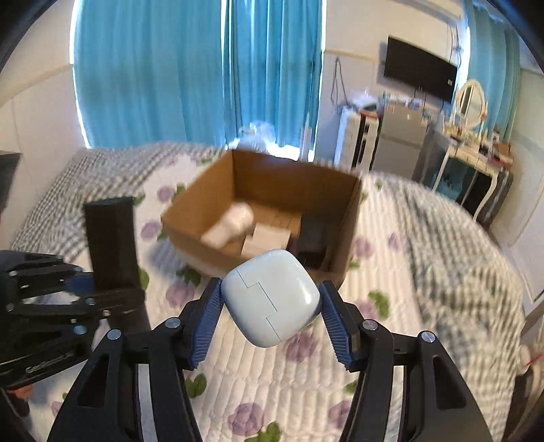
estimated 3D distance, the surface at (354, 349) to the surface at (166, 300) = 28.5 cm
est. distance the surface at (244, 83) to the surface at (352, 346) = 228.0 cm
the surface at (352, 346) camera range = 6.3 cm
